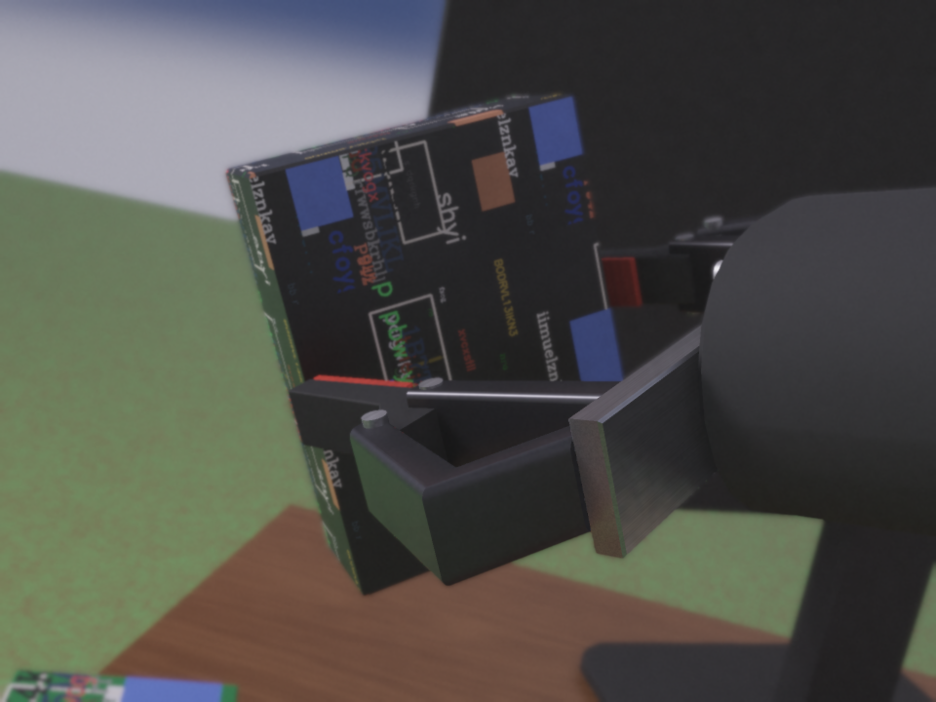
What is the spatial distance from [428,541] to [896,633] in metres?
0.481

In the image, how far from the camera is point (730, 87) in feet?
1.550

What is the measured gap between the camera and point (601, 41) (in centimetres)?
45.0

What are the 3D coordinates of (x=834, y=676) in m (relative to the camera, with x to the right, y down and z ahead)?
(0.192, 0.171, 0.557)

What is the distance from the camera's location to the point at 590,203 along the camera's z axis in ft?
0.808

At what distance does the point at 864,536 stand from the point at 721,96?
23.3 cm

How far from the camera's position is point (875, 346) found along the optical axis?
155 millimetres

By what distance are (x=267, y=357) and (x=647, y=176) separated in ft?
9.331

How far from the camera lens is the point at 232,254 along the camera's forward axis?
181.23 inches

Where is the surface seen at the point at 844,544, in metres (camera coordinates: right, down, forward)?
(0.191, 0.098, 0.538)

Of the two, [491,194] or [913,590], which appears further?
[913,590]

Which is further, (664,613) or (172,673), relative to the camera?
(664,613)

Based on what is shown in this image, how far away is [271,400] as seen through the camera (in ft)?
9.375

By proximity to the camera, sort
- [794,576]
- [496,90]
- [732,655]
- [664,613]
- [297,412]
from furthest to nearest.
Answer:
[794,576] → [664,613] → [732,655] → [496,90] → [297,412]

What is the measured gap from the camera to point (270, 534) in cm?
73.5

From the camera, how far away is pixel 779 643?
0.711 metres

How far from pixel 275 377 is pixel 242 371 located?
0.097 metres
